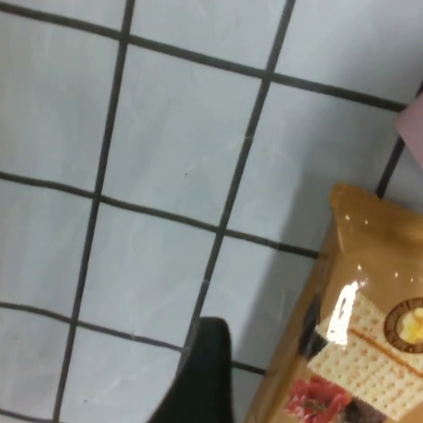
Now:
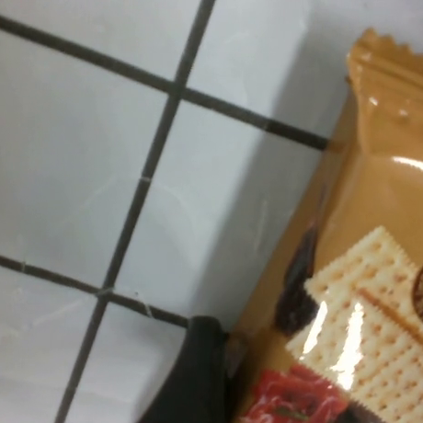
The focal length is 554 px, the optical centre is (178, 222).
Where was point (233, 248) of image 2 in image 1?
[265, 318]
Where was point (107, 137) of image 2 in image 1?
[180, 258]
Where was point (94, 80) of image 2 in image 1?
[171, 228]
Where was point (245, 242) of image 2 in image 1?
[273, 314]
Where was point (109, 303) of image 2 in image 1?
hidden
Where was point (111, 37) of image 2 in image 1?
[180, 204]
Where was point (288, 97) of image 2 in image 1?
[289, 230]
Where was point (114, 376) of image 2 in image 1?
hidden
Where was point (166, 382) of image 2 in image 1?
on the gripper
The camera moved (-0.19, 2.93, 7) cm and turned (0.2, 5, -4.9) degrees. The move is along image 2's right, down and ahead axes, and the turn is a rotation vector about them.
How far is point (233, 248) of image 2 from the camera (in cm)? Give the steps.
In image 1: (265, 318)
Lens distortion: small
Corrected for the turn = (265, 318) rotated by (-0.2, -5, 4.9) degrees = (208, 324)
Disparity in y = 324 - 248 = 76 px
Pixels from centre = 324 - 222 = 102 px
Depth = (focal length * move down - pixels from centre * move ahead) / disparity = (554 * 2.93 - 102 * 7) / 76 = (1623.22 - 714) / 76 = 909.22 / 76 = 12.0 cm
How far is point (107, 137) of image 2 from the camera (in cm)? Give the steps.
In image 1: (180, 258)
Lens distortion: small
Corrected for the turn = (180, 258) rotated by (-0.2, -5, 4.9) degrees = (128, 258)
Disparity in y = 258 - 137 = 121 px
Pixels from centre = 258 - 222 = 36 px
Depth = (focal length * move down - pixels from centre * move ahead) / disparity = (554 * 2.93 - 36 * 7) / 121 = (1623.22 - 252) / 121 = 1371.22 / 121 = 11.3 cm
